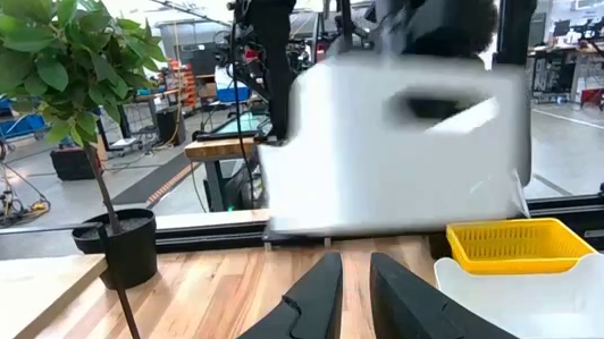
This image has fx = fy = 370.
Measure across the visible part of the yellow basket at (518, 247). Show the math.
Physical size ≈ 16.4 cm
Edge pixels: (451, 249), (588, 244)
Size in the image = √((588 - 451)² + (249 - 244)²) = 137 px
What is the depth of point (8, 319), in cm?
28.4
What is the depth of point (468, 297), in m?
0.43
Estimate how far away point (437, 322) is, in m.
0.07
